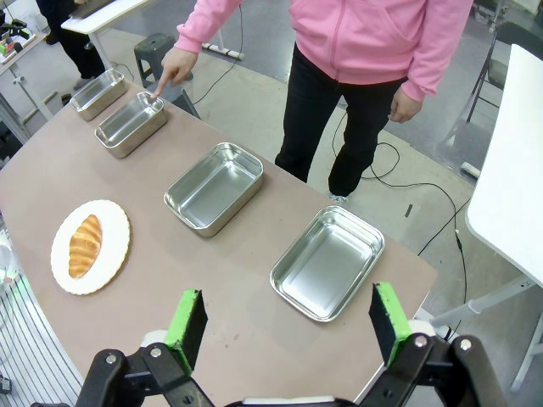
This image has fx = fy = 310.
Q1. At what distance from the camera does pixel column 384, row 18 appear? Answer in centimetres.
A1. 55.4 cm

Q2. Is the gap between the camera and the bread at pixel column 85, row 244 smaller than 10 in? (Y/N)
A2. N

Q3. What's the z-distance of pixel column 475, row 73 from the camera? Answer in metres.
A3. 2.146 m

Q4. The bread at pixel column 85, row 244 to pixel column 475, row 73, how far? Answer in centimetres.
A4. 303.0 cm

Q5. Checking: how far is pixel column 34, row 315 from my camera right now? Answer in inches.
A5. 26.3 in

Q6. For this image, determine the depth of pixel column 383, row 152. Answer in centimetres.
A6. 178.2 cm

